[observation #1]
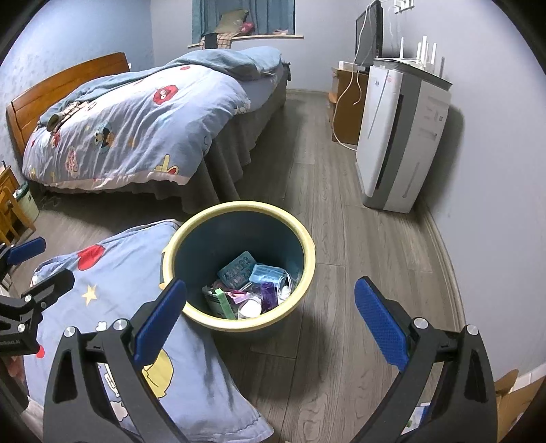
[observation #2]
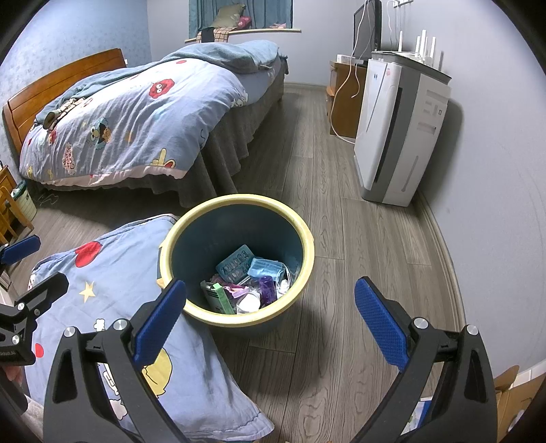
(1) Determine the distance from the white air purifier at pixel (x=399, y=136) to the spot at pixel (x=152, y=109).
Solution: They're about 76.1 centimetres apart.
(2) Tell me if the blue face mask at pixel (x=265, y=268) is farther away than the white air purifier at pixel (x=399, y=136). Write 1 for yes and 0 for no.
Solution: 0
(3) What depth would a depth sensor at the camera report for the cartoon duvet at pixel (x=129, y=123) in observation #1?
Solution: Roughly 48.2 centimetres from the viewpoint.
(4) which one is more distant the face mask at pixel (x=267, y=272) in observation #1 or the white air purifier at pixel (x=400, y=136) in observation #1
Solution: the white air purifier
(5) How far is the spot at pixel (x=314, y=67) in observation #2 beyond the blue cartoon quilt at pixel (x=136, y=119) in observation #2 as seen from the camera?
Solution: Around 173.5 centimetres deeper.
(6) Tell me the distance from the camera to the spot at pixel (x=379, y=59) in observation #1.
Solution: About 55.3 centimetres from the camera.
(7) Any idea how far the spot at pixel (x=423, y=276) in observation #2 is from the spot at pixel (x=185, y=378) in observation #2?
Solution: roughly 72.5 centimetres
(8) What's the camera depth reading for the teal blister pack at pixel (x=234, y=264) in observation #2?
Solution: The teal blister pack at pixel (x=234, y=264) in observation #2 sits about 50.1 centimetres away.
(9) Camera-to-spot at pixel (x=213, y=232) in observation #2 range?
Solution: I'd estimate 44.4 centimetres.
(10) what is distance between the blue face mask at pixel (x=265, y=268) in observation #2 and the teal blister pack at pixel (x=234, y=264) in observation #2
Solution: Around 8.0 centimetres.
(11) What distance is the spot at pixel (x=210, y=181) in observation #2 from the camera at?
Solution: The spot at pixel (x=210, y=181) in observation #2 sits about 56.5 centimetres away.
